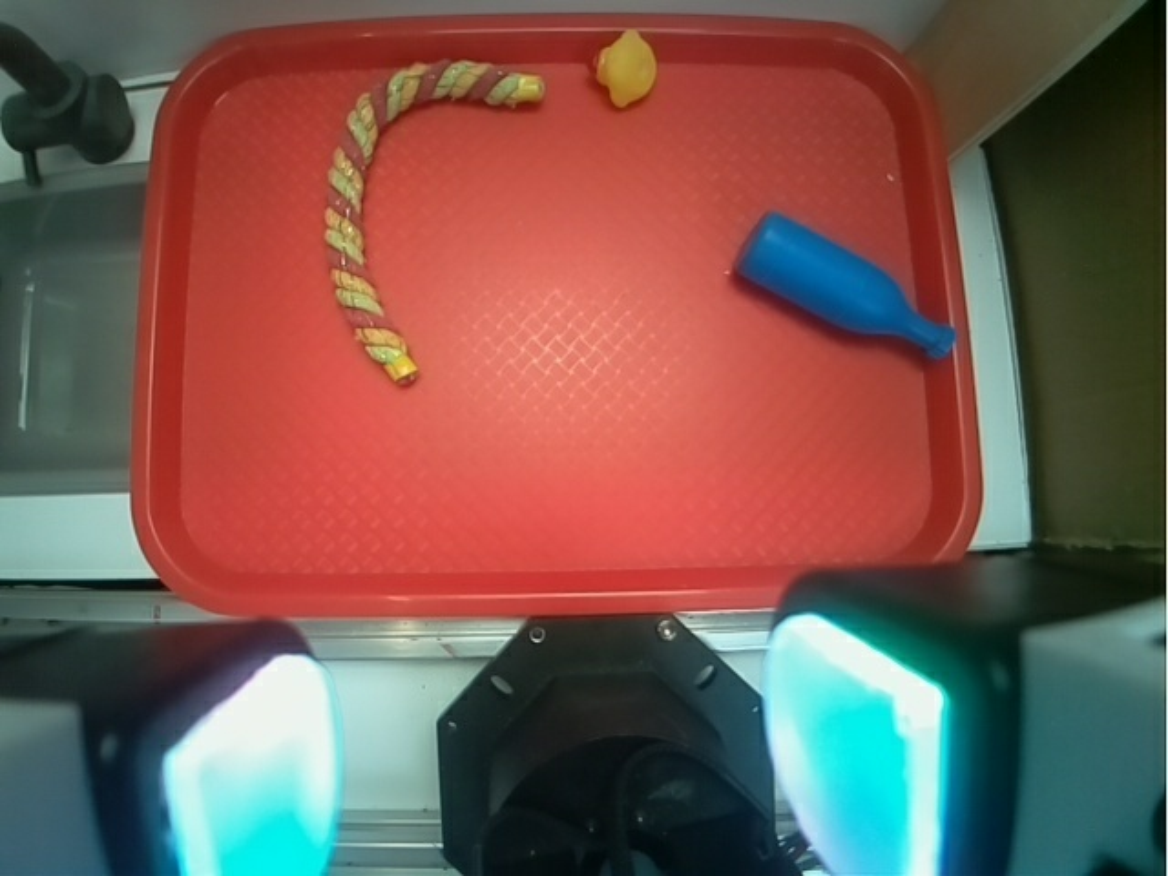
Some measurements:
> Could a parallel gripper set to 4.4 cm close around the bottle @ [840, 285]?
yes
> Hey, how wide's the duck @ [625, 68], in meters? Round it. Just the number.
0.03
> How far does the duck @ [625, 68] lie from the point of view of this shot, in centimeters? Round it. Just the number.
29
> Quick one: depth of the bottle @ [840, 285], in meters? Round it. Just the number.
0.28
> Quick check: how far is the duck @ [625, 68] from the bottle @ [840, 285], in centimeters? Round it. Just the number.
15
